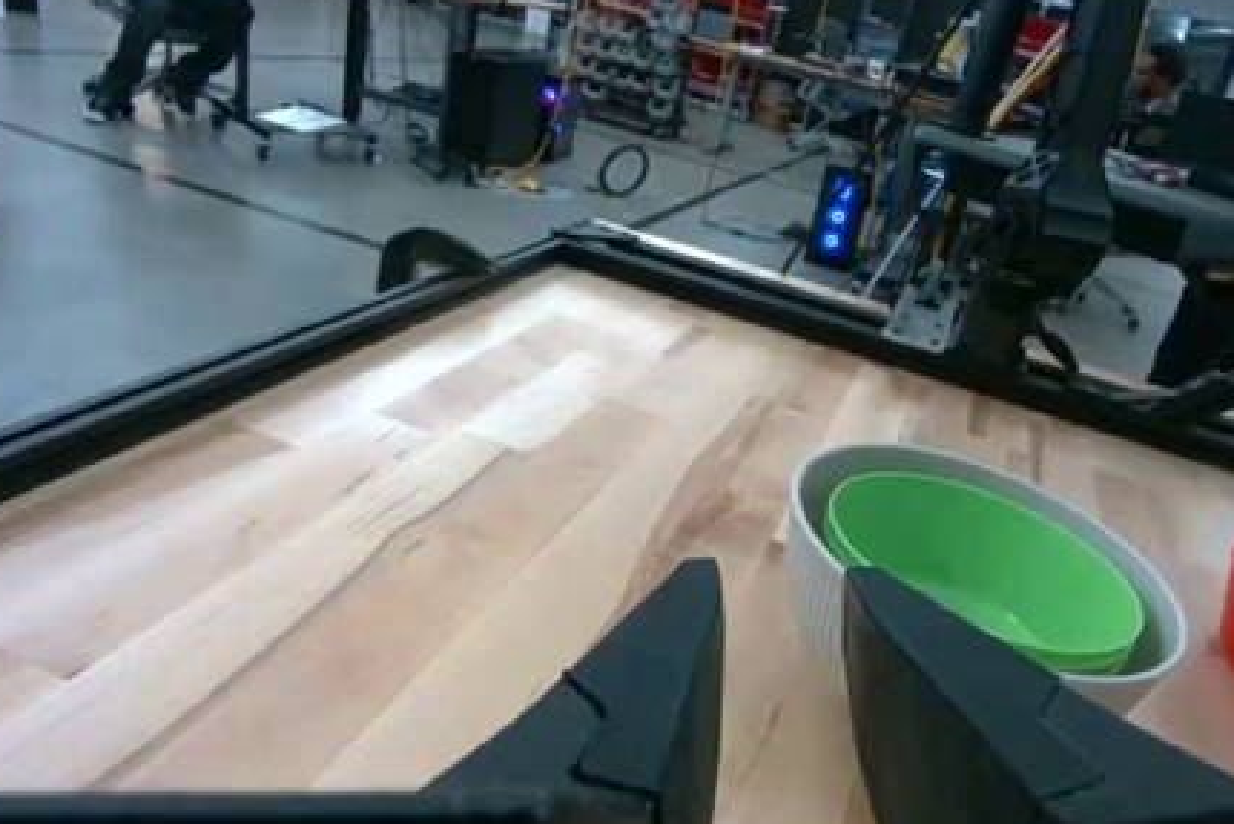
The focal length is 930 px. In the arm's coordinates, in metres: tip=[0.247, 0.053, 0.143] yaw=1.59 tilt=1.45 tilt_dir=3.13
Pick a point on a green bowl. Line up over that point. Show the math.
Green bowl: pixel (1000, 564)
Spot straight below the gripper: below the image
Gap right in the image ≈ 0.156 m
Gap up in the image ≈ 0.253 m
Image right, in the arm's axes = (cos(yaw), sin(yaw)) = (cos(1.59), sin(1.59)) = (-0.019, 1.000)
Image up, in the arm's axes = (-sin(yaw), cos(yaw)) = (-1.000, -0.019)
Move = gap right · image right + gap up · image up = 0.156 · (-0.019, 1.000) + 0.253 · (-1.000, -0.019) = (-0.256, 0.151) m
Target = tip + move = (0.247, 0.053) + (-0.256, 0.151) = (-0.009, 0.204) m
Length of the move = √((-0.256)² + 0.151²) = 0.297 m
Lined up to begin with (within 0.02 m)? 0.297 ≥ 0.02, so no
